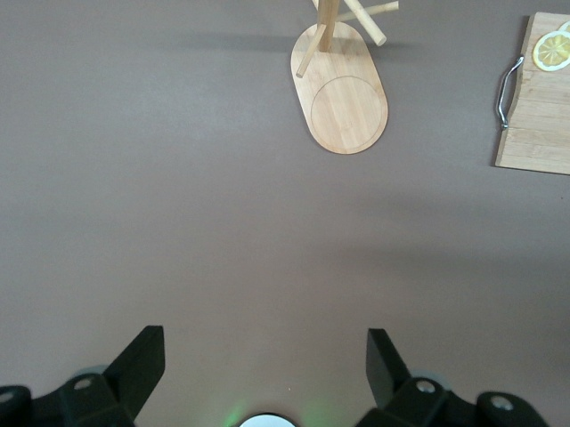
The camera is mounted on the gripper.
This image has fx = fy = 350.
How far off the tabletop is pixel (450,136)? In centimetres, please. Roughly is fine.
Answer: About 0 cm.
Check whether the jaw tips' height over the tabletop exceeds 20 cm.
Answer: Yes.
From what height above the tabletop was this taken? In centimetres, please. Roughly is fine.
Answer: About 62 cm.
